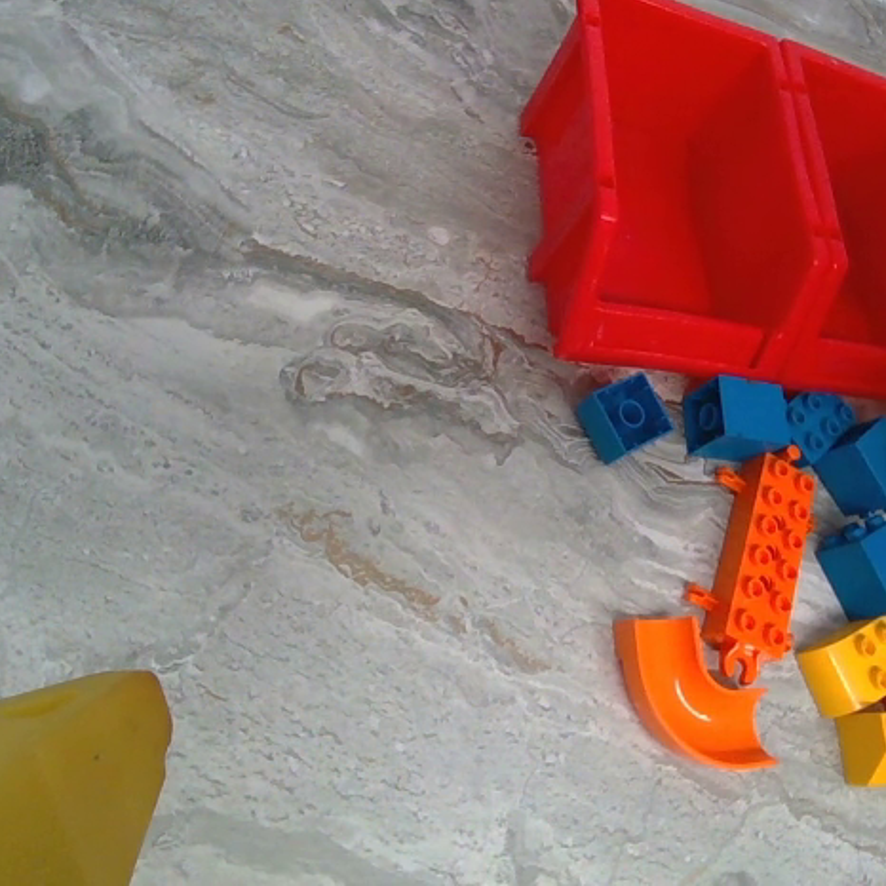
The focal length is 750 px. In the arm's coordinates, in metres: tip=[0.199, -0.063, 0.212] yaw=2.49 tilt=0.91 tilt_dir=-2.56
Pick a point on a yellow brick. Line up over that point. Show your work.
Yellow brick: pixel (852, 668)
Where the gripper would land: (314, 728)
Error right in the image ≈ 0.240 m
Error up in the image ≈ 0.027 m
Image right, in the arm's axes = (cos(yaw), sin(yaw)) = (cos(2.49), sin(2.49)) = (-0.795, 0.606)
Image up, in the arm's axes = (-sin(yaw), cos(yaw)) = (-0.606, -0.795)
Move = error right × image right + error up × image up = 0.240 × (-0.795, 0.606) + 0.027 × (-0.606, -0.795) = (-0.207, 0.124) m
Target = tip + move = (0.199, -0.063) + (-0.207, 0.124) = (-0.008, 0.061) m
Distance to move = √((-0.207)² + 0.124²) = 0.241 m
Lined up to begin with (within 0.02 m)? 0.241 ≥ 0.02, so no
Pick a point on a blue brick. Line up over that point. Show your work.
Blue brick: pixel (624, 415)
Where the gripper would land: (314, 728)
Error right in the image ≈ 0.126 m
Error up in the image ≈ 0.139 m
Image right, in the arm's axes = (cos(yaw), sin(yaw)) = (cos(2.49), sin(2.49)) = (-0.795, 0.606)
Image up, in the arm's axes = (-sin(yaw), cos(yaw)) = (-0.606, -0.795)
Move = error right × image right + error up × image up = 0.126 × (-0.795, 0.606) + 0.139 × (-0.606, -0.795) = (-0.184, -0.034) m
Target = tip + move = (0.199, -0.063) + (-0.184, -0.034) = (0.015, -0.097) m
Distance to move = √((-0.184)² + (-0.034)²) = 0.187 m
Lined up to begin with (within 0.02 m)? 0.187 ≥ 0.02, so no
